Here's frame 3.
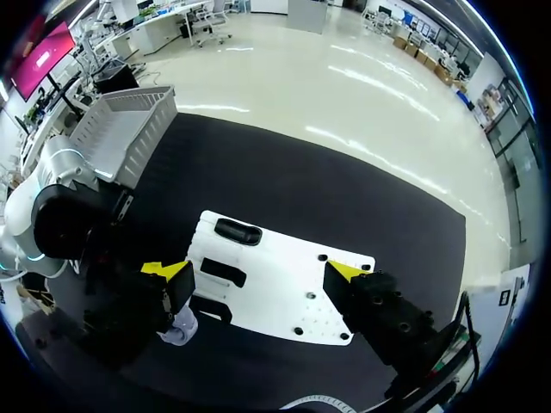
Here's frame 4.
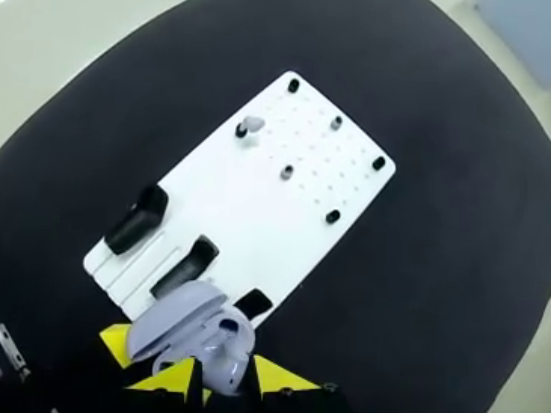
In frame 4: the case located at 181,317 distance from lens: 12cm
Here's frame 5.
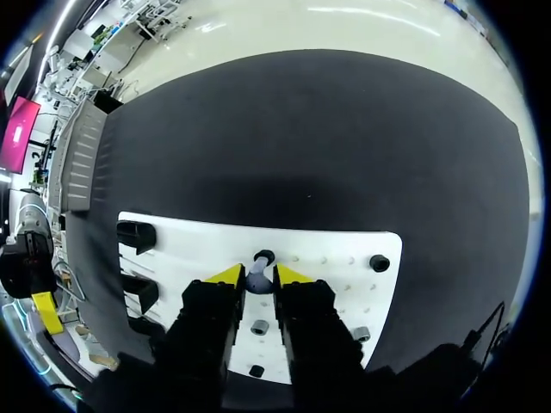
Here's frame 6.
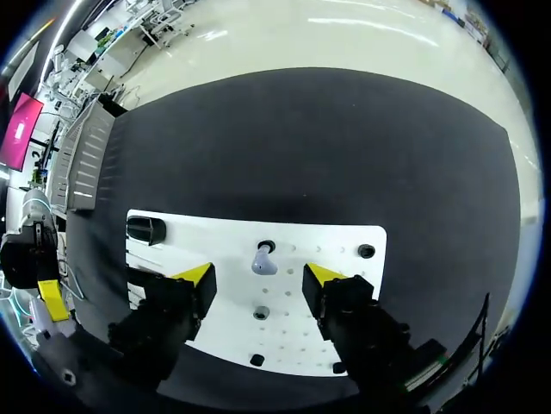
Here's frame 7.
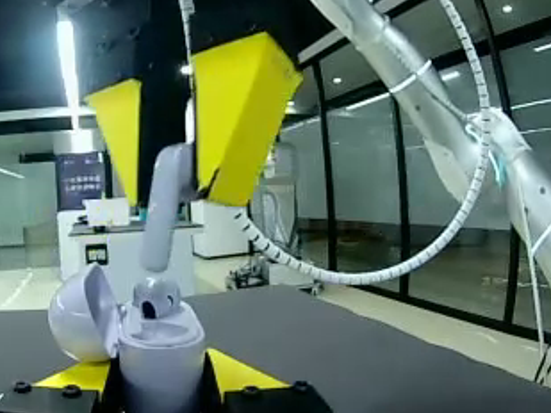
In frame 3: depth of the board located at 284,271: 25cm
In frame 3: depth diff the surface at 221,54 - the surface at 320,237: 155cm
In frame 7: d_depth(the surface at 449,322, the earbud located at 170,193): 219cm
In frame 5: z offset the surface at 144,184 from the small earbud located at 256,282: 8cm
